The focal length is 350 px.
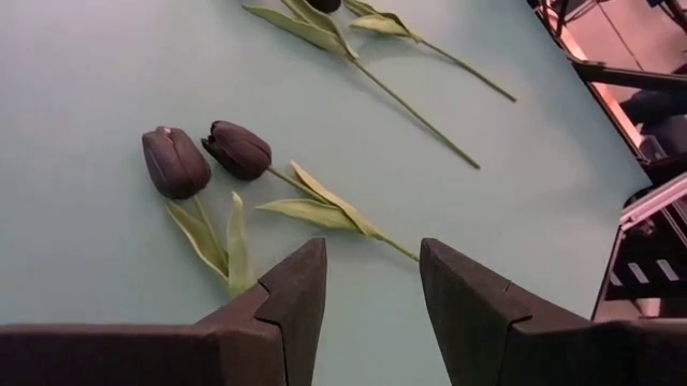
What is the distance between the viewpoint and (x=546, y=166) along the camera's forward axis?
0.455m

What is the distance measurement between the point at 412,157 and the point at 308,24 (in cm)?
15.8

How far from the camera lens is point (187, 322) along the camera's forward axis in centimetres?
20.7

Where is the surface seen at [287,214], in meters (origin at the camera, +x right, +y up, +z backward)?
(-0.041, -0.013, -0.242)

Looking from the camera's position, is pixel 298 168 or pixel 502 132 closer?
pixel 298 168

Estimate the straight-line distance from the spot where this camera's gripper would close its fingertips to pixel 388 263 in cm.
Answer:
18.7

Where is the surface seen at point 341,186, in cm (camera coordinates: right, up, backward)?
(-0.3, 0.8, -29.3)

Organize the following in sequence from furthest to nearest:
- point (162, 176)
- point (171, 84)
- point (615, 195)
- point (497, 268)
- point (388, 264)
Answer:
1. point (615, 195)
2. point (497, 268)
3. point (388, 264)
4. point (171, 84)
5. point (162, 176)

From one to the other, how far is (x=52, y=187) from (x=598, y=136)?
0.675 m

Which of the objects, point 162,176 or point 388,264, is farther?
point 388,264

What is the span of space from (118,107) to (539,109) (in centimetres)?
50.2

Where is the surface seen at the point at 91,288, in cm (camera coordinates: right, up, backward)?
(-14.0, -5.1, -19.0)

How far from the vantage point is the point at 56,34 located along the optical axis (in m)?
0.222

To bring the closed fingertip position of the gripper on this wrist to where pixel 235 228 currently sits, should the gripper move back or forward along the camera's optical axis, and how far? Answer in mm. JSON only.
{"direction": "forward", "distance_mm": 104}

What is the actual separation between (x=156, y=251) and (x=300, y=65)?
196 mm

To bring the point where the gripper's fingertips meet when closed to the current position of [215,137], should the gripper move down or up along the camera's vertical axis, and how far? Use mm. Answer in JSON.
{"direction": "up", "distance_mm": 57}

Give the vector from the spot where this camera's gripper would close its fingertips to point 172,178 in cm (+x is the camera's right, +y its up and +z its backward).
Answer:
(-11.2, 2.9, -9.5)

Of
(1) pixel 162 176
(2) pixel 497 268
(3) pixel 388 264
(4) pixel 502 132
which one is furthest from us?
(4) pixel 502 132

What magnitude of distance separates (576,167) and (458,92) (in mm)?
226

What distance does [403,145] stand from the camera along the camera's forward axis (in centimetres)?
34.3

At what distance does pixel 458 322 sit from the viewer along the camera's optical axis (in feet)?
0.256

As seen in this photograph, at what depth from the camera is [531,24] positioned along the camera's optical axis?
556 mm

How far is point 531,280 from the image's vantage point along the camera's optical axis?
0.375m

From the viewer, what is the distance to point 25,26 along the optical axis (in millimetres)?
215

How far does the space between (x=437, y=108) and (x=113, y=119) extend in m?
0.303

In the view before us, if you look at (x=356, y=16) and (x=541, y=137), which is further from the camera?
(x=541, y=137)

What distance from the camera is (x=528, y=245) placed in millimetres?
390
